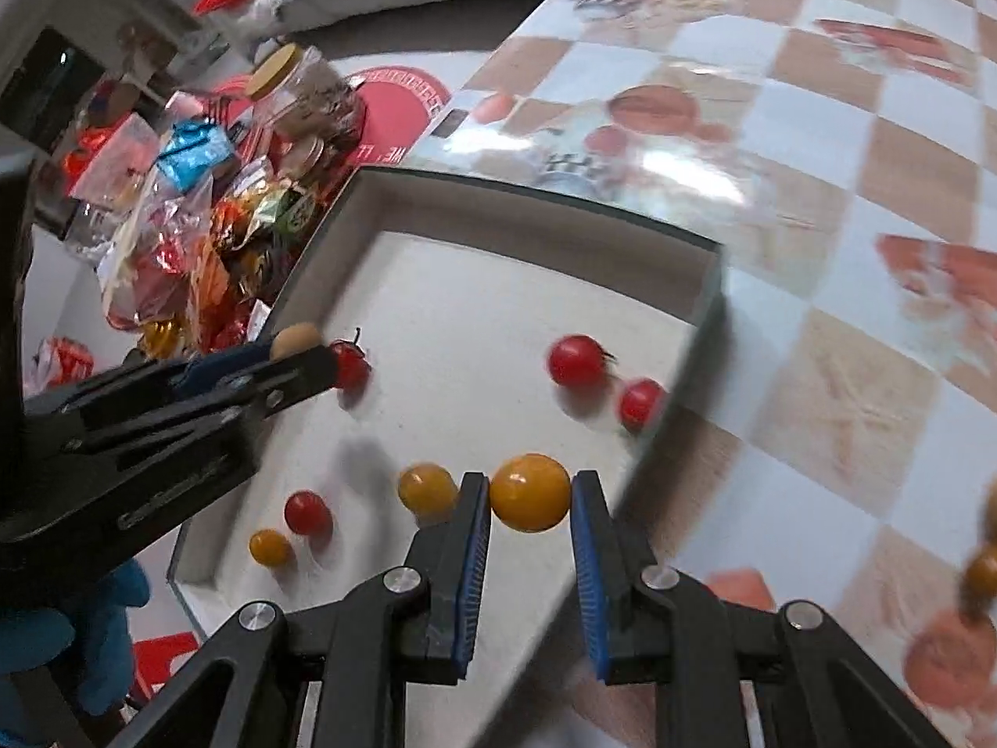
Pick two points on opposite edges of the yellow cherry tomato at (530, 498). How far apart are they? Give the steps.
Physical span ≈ 2.0 cm
Endpoints: (530, 454), (530, 531)
Apparent span = 531 - 454 = 77 px
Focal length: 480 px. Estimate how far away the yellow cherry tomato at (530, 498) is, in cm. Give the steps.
Distance = focal length · physical span / apparent span = 480 · 2.0 / 77 = 12.5 cm
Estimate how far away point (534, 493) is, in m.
0.12
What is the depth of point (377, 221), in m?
0.28
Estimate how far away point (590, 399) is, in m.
0.20
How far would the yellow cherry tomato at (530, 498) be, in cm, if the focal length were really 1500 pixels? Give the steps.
Distance = focal length · physical span / apparent span = 1500 · 2.0 / 77 = 39.0 cm
